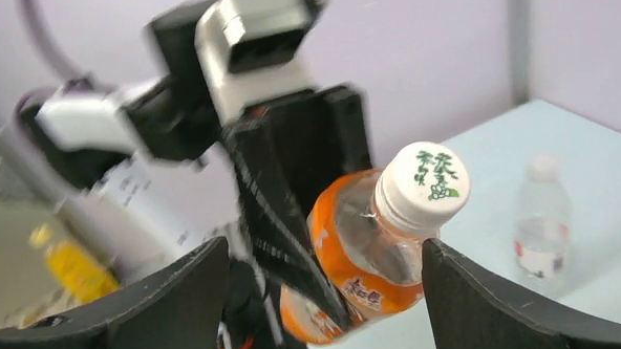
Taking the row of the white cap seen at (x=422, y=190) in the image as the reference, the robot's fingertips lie below it.
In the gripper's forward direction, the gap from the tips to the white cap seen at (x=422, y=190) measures 11 mm.
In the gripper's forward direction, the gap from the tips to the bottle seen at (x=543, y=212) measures 206 mm.
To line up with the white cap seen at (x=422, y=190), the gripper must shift right.
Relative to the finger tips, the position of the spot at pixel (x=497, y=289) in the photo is lower.
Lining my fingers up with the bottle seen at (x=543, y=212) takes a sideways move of 253 mm to the right.
